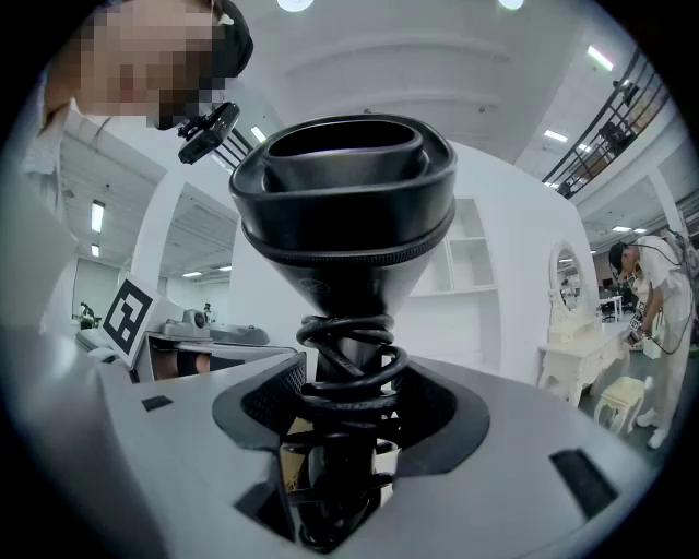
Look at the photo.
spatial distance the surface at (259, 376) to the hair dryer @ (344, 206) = 0.3 feet
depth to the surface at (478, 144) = 5.2 feet
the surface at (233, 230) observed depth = 6.9 feet
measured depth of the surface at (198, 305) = 10.7 feet
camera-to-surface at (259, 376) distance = 0.2 feet
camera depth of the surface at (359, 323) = 0.3 feet
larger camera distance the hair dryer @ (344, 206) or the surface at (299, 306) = the surface at (299, 306)
